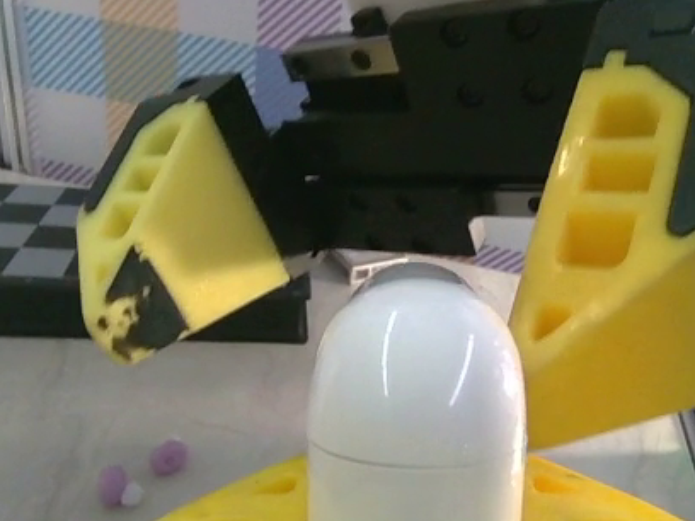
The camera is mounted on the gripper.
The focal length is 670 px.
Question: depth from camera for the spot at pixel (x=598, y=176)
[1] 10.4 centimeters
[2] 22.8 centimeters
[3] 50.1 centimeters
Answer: [1] 10.4 centimeters

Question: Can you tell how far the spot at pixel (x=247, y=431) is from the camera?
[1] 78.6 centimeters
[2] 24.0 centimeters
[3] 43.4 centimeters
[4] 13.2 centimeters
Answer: [3] 43.4 centimeters

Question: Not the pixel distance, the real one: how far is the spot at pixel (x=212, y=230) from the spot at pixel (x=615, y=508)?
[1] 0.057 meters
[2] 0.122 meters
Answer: [2] 0.122 meters

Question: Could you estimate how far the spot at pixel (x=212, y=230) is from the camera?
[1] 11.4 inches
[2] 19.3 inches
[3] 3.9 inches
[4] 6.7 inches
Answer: [4] 6.7 inches

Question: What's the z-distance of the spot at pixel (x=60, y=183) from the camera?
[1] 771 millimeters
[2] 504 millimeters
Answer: [1] 771 millimeters

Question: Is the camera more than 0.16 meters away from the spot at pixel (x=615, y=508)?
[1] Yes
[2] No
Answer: [2] No

